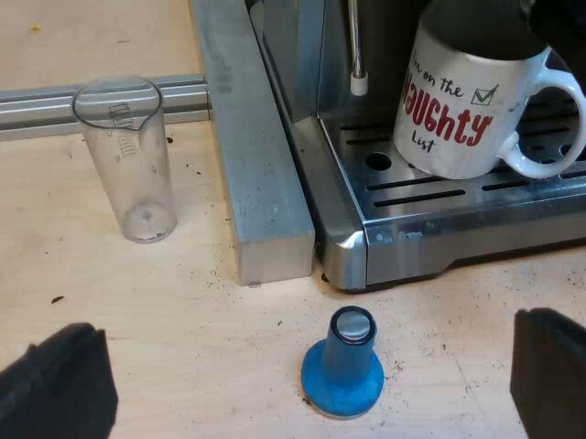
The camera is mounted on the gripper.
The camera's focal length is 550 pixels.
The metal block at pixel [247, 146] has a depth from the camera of 401 mm.
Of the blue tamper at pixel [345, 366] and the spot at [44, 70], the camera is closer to the blue tamper at pixel [345, 366].
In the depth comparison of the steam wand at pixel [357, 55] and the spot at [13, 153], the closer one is the steam wand at pixel [357, 55].
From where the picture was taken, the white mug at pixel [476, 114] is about 342 mm away.
